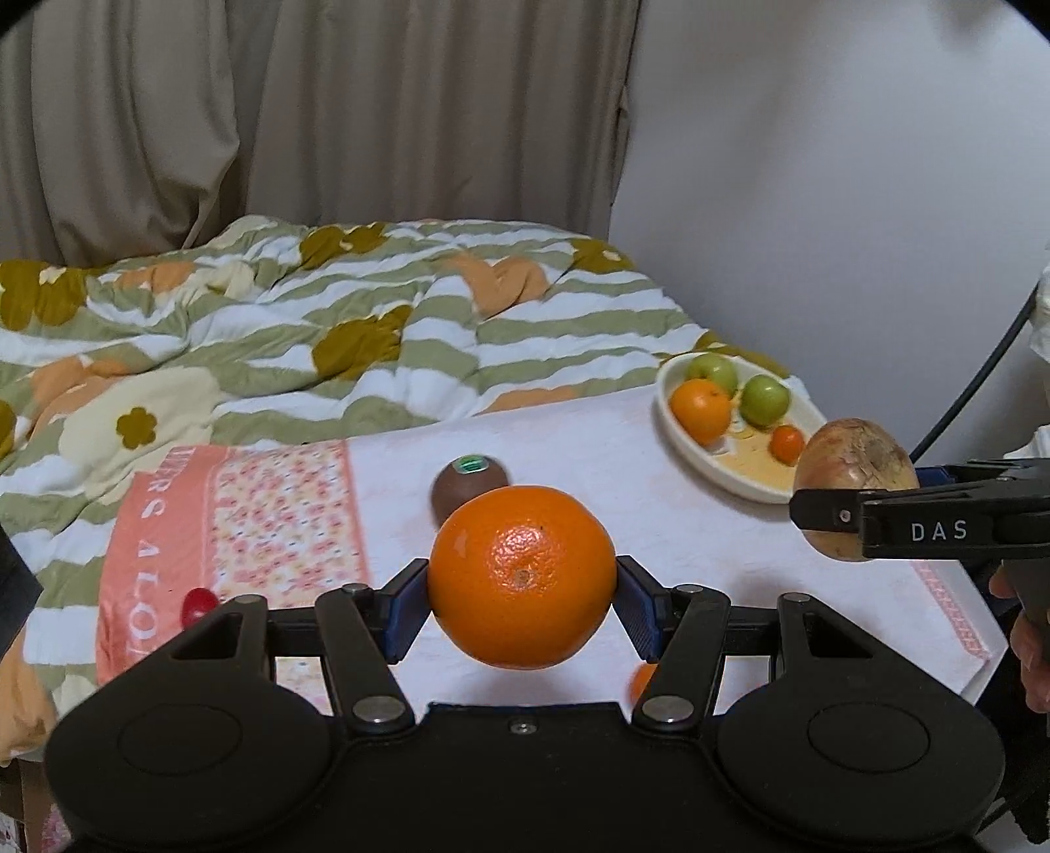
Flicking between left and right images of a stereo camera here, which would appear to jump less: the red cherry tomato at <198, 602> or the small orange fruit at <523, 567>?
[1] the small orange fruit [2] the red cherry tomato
2
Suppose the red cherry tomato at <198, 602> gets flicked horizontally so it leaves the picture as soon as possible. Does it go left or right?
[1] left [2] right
1
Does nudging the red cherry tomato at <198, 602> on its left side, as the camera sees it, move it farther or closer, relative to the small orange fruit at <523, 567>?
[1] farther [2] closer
2
